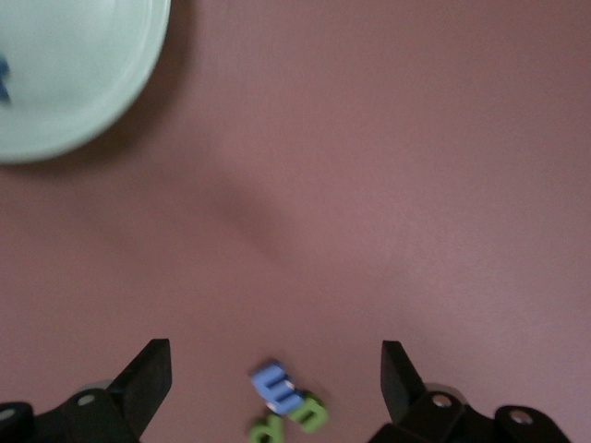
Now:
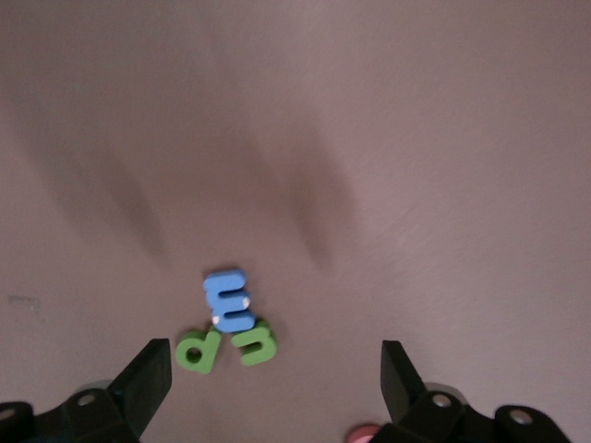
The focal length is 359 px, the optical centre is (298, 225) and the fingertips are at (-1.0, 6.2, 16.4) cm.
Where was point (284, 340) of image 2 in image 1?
[330, 402]
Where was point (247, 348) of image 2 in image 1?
[304, 420]
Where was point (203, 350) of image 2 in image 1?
[270, 432]
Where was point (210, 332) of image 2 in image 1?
[270, 417]
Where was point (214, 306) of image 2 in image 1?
[266, 396]
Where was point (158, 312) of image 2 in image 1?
[224, 415]
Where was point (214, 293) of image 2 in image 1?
[262, 386]
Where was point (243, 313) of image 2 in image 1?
[291, 395]
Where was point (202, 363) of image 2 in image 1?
out of view
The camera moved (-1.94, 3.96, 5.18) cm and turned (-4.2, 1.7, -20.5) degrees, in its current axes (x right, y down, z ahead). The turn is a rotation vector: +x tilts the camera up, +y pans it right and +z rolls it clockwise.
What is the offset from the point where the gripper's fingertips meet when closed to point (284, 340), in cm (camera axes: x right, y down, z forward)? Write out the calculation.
Same point in image 1: (330, 402)
Lens distortion: small
Corrected for the turn = (330, 402) rotated by (4.2, -1.7, 20.5) degrees = (261, 369)
Shift in y = 369 - 340 = 29 px
Pixels from centre = 369 - 225 = 144 px
Depth = (focal length * move down - pixels from centre * move ahead) / shift = (359 * 3.96 - 144 * 5.18) / 29 = (1421.64 - 745.92) / 29 = 675.72 / 29 = 23.3 cm
Right of the camera = (x - centre x) * depth / focal length = (284 - 298) * 23.3 / 359 = -0.9 cm
Down from the camera = (y - centre y) * depth / focal length = (340 - 225) * 23.3 / 359 = 7.5 cm
Offset = (right, down, depth) - fingertips = (-0.9, 7.5, 23.3) - (-1.0, 6.2, 16.4) = (0.1, 1.3, 6.9) cm
Is that point where the fingertips would close? no
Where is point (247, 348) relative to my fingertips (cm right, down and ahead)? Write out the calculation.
Same point in image 1: (304, 420)
Lens distortion: small
Corrected for the turn = (304, 420) rotated by (4.2, -1.7, 20.5) degrees = (232, 377)
Shift in y = 377 - 348 = 29 px
Pixels from centre = 377 - 225 = 152 px
Depth = (focal length * move down - pixels from centre * move ahead) / shift = (359 * 3.96 - 152 * 5.18) / 29 = (1421.64 - 787.36) / 29 = 634.28 / 29 = 21.9 cm
Right of the camera = (x - centre x) * depth / focal length = (247 - 298) * 21.9 / 359 = -3.1 cm
Down from the camera = (y - centre y) * depth / focal length = (348 - 225) * 21.9 / 359 = 7.5 cm
Offset = (right, down, depth) - fingertips = (-3.1, 7.5, 21.9) - (-1.0, 6.2, 16.4) = (-2.1, 1.3, 5.5) cm
Is that point where the fingertips would close? no
